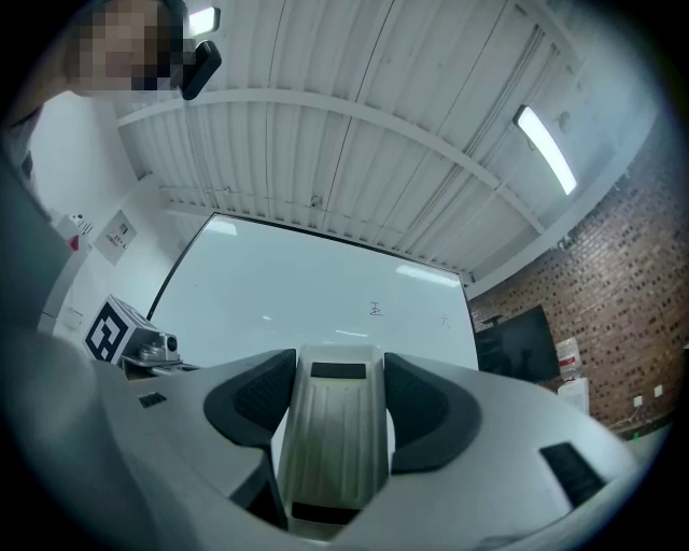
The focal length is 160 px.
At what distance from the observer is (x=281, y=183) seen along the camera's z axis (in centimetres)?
156.9

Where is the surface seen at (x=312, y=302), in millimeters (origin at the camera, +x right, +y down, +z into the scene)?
(-87, 83, 461)

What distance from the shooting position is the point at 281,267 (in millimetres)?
490

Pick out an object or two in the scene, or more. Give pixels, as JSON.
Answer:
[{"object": "white eraser", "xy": [335, 437]}]

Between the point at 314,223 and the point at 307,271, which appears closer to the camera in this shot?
the point at 307,271

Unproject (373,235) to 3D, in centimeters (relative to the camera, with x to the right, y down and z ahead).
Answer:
(39.3, -51.1, 206.0)

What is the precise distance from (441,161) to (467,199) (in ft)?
1.79

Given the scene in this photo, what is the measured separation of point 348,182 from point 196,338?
1667 millimetres

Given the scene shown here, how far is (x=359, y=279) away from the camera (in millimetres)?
543

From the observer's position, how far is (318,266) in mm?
527

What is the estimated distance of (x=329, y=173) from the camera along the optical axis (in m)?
1.44

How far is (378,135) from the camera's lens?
1.09 meters

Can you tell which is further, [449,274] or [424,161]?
[424,161]

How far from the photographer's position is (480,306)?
2.19m

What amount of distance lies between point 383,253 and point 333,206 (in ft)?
4.43

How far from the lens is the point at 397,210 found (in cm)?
170.2

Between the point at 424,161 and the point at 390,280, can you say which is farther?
the point at 424,161

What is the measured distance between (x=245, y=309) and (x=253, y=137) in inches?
65.97
